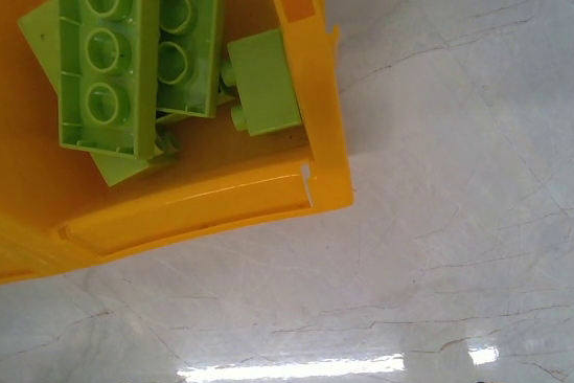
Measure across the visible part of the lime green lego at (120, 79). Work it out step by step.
Physical span ≈ 3.2 cm
Edges: (60, 79), (155, 79)
Span in pixels = 155 - 60 = 95 px
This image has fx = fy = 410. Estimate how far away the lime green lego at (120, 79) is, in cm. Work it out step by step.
Distance from the camera = focal length × physical span / span in pixels = 410 × 3.2 / 95 = 13.8 cm
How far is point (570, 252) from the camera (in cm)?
17.5
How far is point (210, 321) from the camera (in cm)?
20.9
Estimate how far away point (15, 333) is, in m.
0.228
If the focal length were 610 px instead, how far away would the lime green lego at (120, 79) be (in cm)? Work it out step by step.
Distance from the camera = focal length × physical span / span in pixels = 610 × 3.2 / 95 = 20.5 cm
